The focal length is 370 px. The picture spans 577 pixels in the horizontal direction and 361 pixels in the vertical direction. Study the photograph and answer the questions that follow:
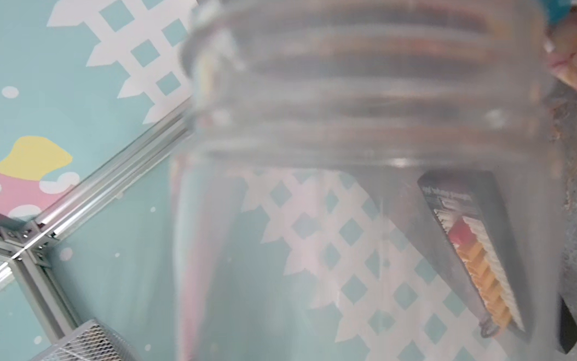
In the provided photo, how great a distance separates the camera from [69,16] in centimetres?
50.0

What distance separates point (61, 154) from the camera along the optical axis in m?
0.602

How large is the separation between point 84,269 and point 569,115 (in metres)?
0.659

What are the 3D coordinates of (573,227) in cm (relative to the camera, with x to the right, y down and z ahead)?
(14.8, 2.2, 16.5)

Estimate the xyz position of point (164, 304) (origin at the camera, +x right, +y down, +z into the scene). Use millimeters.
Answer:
(-174, 172, 569)

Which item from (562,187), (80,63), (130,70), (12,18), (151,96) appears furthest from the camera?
(151,96)

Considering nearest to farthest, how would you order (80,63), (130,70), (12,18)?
(12,18) < (80,63) < (130,70)

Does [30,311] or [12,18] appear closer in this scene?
[12,18]

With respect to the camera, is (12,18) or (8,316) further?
(8,316)

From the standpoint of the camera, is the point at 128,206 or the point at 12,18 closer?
the point at 12,18

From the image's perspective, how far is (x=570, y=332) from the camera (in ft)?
0.677

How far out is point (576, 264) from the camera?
181mm

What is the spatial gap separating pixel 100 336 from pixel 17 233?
30.0 cm

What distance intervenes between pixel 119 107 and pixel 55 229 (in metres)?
0.202

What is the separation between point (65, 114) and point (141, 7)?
6.67 inches

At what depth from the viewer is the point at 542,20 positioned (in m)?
0.112

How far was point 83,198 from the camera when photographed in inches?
25.24

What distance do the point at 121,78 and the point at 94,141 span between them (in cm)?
10.2

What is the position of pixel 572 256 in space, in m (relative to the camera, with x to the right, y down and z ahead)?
(0.161, 0.039, 0.178)

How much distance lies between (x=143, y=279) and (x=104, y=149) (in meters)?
0.199

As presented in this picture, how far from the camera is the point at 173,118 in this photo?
670 mm

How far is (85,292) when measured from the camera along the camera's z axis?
0.604 m

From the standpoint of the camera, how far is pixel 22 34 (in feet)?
1.594
